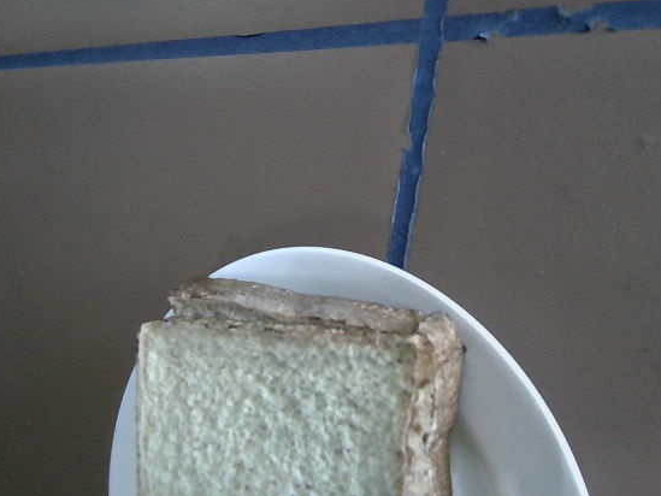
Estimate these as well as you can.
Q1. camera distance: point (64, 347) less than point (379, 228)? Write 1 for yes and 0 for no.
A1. 0

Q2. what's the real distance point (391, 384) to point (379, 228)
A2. Around 8.3 centimetres

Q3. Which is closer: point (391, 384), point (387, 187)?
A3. Point (391, 384)

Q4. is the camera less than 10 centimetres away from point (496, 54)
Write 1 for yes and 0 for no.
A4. 0

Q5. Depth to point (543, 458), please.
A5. Around 15.7 centimetres

